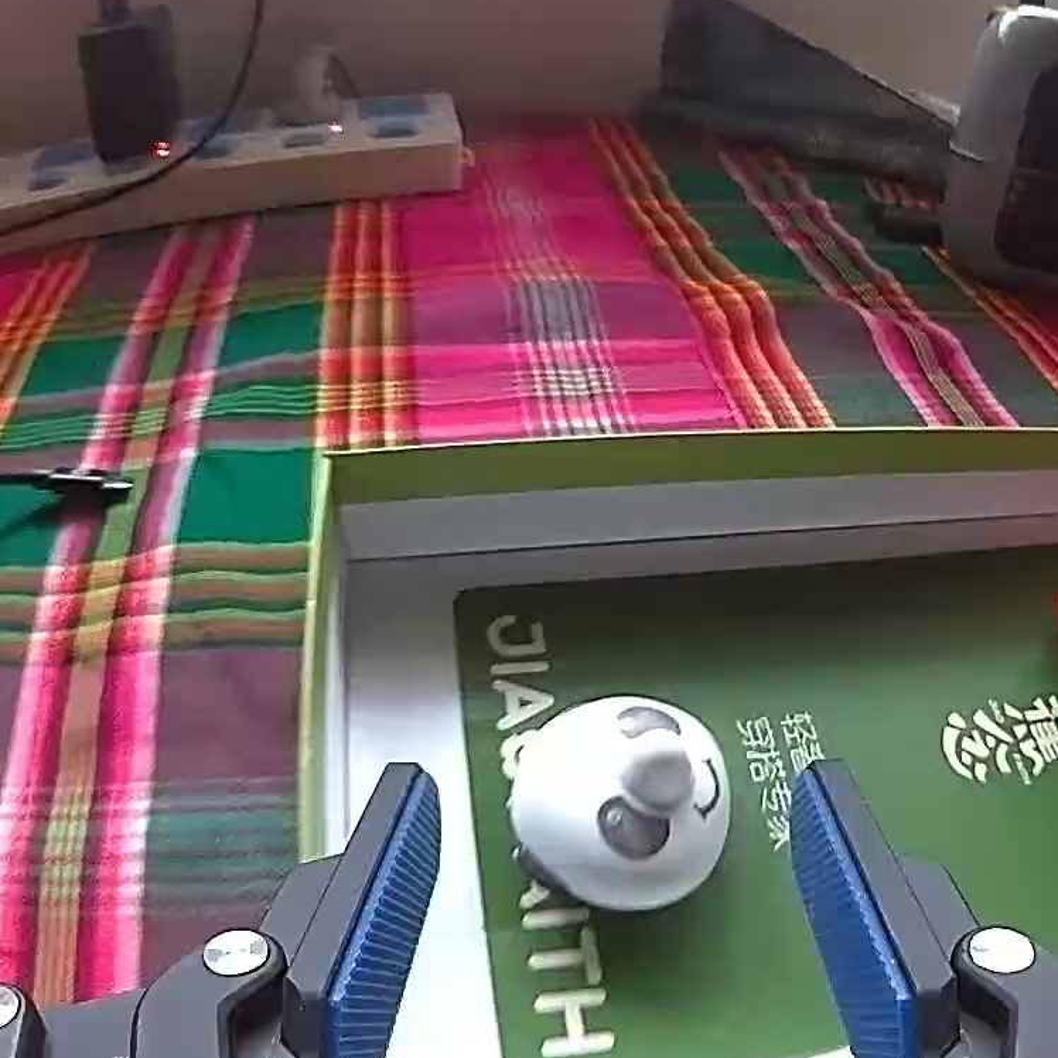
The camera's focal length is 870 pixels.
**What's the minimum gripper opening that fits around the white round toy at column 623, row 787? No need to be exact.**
4 centimetres.

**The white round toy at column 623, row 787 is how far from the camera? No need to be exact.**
15 centimetres.

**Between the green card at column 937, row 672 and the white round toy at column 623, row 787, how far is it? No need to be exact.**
9 centimetres.

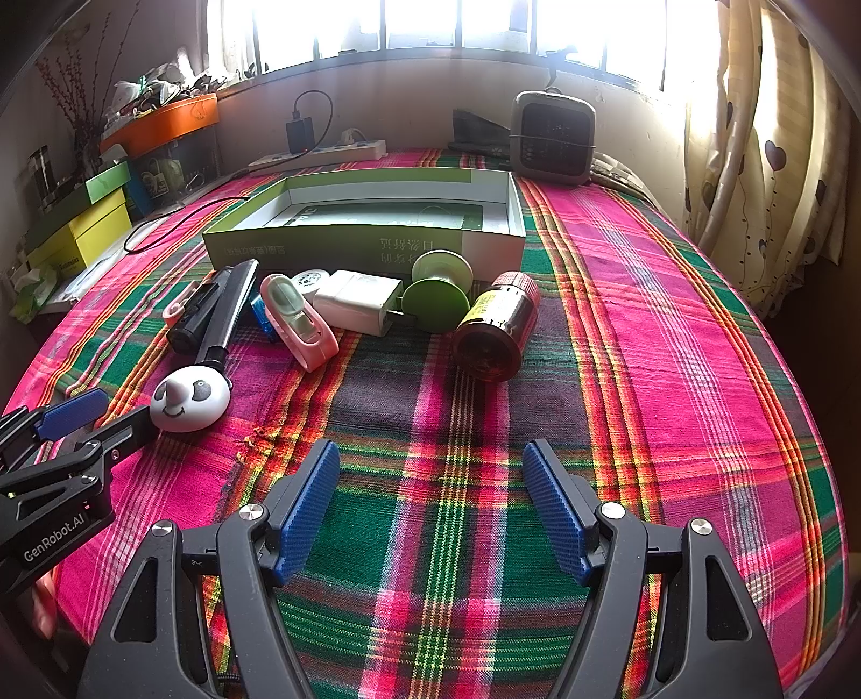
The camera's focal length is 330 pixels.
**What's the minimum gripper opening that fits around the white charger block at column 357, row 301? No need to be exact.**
4 centimetres.

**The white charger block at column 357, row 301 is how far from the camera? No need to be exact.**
16 centimetres.

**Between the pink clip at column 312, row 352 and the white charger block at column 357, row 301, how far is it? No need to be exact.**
4 centimetres.

